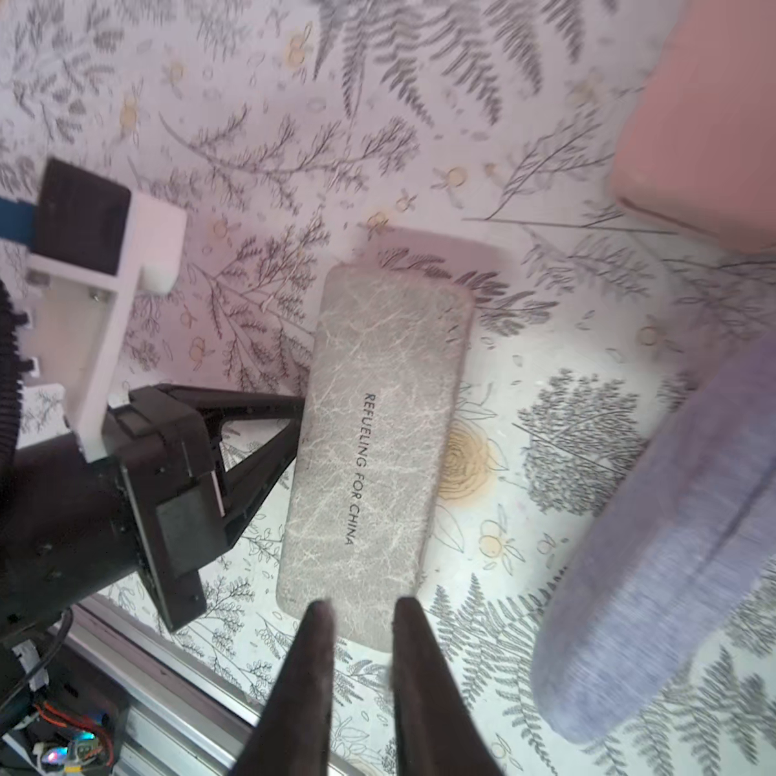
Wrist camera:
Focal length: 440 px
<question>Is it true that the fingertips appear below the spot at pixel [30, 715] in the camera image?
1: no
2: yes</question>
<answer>1</answer>
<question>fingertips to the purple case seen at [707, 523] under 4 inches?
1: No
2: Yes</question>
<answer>1</answer>
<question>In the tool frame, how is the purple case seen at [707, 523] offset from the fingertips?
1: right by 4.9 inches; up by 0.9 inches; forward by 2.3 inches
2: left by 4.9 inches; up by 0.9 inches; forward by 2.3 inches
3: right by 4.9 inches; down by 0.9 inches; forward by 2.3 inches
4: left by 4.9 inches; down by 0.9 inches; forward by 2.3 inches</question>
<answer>3</answer>
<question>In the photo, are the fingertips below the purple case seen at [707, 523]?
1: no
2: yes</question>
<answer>2</answer>
